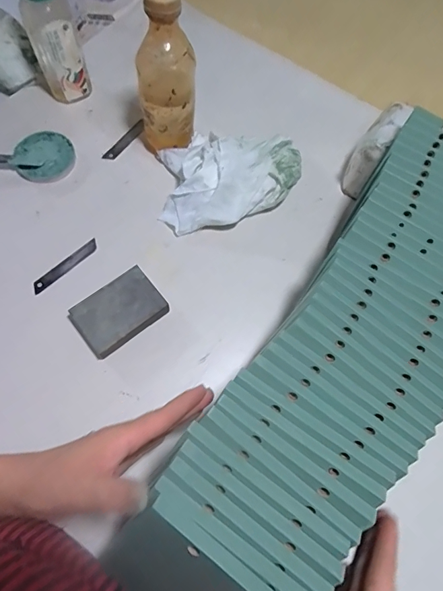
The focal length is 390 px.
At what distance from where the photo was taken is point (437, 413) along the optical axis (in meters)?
0.334

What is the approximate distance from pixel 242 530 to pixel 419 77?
763 mm

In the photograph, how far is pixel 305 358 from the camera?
33.0 centimetres

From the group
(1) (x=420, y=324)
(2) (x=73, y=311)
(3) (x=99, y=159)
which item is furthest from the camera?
(3) (x=99, y=159)

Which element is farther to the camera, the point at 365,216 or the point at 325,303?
the point at 365,216

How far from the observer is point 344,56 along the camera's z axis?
0.706m

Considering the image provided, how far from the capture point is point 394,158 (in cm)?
42.5

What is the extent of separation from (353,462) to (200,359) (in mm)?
219

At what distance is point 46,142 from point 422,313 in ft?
1.790

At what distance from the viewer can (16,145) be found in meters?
0.570

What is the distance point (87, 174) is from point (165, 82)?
0.585 ft

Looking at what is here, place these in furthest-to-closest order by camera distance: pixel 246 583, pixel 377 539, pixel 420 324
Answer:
pixel 420 324, pixel 377 539, pixel 246 583

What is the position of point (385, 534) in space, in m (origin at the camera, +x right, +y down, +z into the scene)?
(0.134, 0.195, 0.319)

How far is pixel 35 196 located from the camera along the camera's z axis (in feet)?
1.797

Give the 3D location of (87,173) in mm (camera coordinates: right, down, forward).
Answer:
(-193, -176, 564)

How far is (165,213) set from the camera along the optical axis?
21.43 inches

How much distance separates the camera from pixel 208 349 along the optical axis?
48.0cm

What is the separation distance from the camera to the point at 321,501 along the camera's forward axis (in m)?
0.298

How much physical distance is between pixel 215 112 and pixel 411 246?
445 millimetres

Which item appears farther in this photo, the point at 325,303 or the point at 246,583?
the point at 325,303

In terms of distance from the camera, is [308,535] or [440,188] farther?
[440,188]

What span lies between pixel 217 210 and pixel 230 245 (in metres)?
0.050

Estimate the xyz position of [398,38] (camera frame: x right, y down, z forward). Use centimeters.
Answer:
(32.8, -47.6, 72.3)
